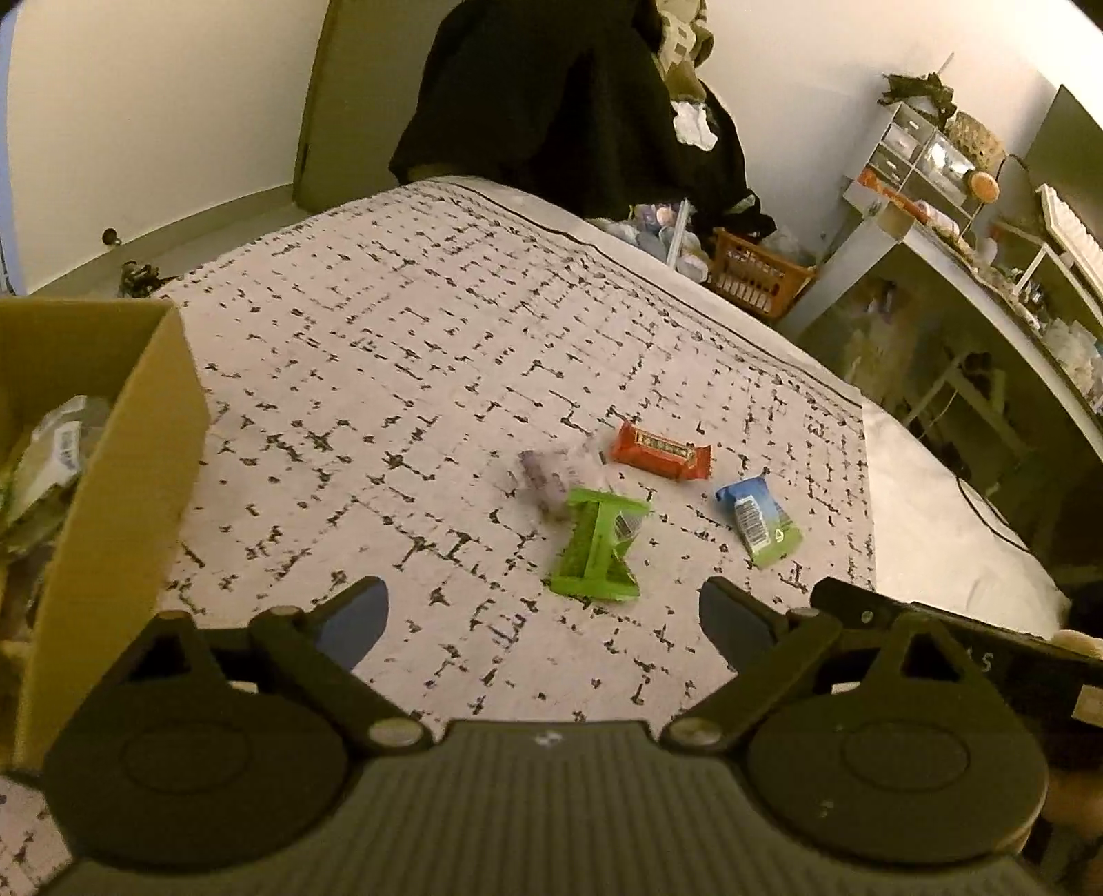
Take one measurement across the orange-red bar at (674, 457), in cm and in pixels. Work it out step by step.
True size ≈ 6.8 cm
Opposite edges: (614, 439), (711, 469)
Size in pixels = sqrt((711 - 614)^2 + (469 - 439)^2) = 102 px
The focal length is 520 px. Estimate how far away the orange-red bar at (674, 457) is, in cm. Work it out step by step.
Distance = focal length * true size / size in pixels = 520 * 6.8 / 102 = 34.7 cm
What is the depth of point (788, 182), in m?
0.810
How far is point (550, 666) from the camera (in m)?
0.224
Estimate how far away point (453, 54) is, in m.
0.531
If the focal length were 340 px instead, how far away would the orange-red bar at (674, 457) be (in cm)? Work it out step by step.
Distance = focal length * true size / size in pixels = 340 * 6.8 / 102 = 22.7 cm
